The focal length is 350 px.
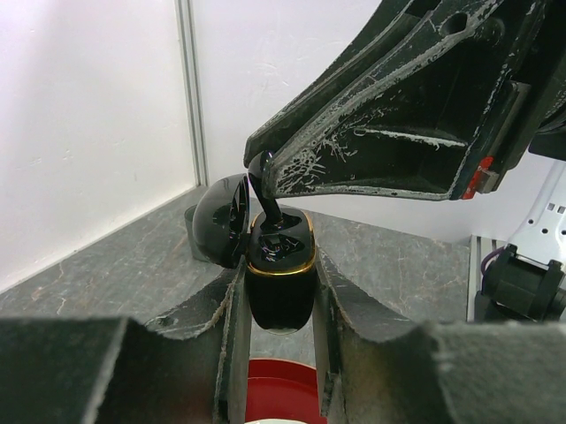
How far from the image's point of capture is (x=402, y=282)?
61.3cm

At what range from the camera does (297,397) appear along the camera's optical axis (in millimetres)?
410

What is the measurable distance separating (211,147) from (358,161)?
2.897ft

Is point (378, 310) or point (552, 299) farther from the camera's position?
point (552, 299)

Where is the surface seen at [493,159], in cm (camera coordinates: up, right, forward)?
(2.2, 8.4, 14.0)

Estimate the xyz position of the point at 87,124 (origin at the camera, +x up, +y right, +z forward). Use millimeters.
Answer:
(178, -400, 683)

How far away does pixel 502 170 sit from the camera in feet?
0.454

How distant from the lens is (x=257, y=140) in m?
0.126

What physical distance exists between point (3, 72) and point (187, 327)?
686 millimetres

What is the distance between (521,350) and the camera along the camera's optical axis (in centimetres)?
3.2

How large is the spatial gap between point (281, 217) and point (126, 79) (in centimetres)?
76.1

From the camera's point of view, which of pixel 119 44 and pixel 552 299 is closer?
pixel 552 299

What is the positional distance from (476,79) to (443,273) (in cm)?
57.8

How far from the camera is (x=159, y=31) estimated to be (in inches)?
30.96

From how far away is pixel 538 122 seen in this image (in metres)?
0.131

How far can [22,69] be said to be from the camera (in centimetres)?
56.5

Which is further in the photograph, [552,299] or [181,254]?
[181,254]

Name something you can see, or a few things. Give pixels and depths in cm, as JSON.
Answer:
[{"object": "black earbud", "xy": [267, 206], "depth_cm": 12.4}, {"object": "glossy charging case", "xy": [281, 266], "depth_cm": 11.0}]
